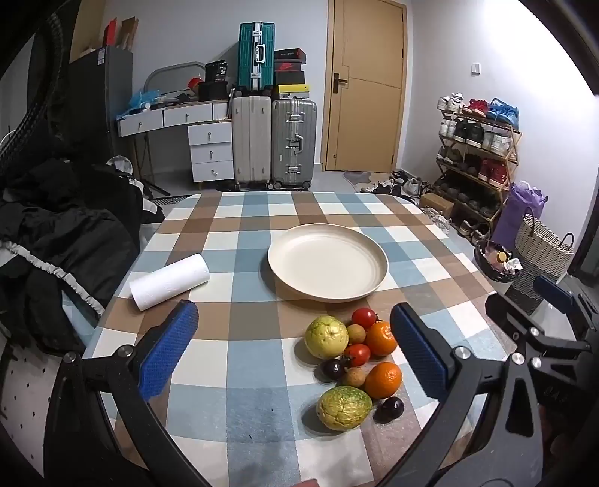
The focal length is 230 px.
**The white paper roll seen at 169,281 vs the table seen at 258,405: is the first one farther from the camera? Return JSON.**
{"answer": true}

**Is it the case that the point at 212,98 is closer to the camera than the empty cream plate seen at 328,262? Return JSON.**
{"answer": false}

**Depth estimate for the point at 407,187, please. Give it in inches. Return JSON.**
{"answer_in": 75.0}

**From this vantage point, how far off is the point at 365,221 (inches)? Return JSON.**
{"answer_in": 20.5}

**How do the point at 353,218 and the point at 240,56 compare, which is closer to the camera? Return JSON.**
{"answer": "point at 353,218"}

